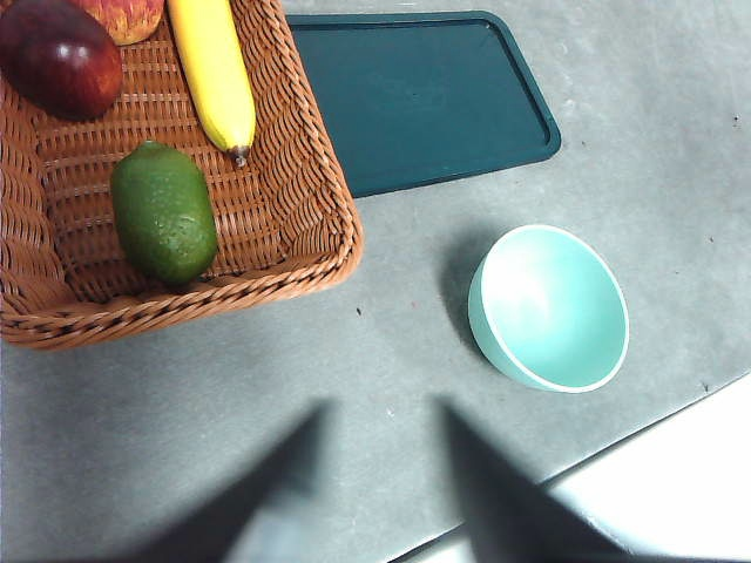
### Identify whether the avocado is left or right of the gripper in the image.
To center on the avocado, the arm must translate left.

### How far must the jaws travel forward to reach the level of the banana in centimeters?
Projected onto the approach axis, the distance from the fingertips to the banana comes to 26.2 cm.

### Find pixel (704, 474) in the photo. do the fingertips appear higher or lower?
In the photo, the fingertips appear higher than pixel (704, 474).

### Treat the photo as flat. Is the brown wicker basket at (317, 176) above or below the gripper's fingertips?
In the photo, the brown wicker basket at (317, 176) is above the gripper's fingertips.

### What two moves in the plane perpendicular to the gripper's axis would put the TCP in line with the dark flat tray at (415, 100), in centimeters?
The alignment correction needed for the dark flat tray at (415, 100) in the gripper frame is 2.6 cm to the right and 5.7 cm up.

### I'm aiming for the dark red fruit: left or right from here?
The dark red fruit lies to the gripper's left.

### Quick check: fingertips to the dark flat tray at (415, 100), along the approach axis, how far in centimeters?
To be level with the dark flat tray, the gripper must still advance 37.2 cm.

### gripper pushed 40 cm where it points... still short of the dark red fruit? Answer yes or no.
no

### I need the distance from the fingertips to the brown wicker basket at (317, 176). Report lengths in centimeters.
Measured at the fingertips, my distance to the brown wicker basket is 23.2 cm.

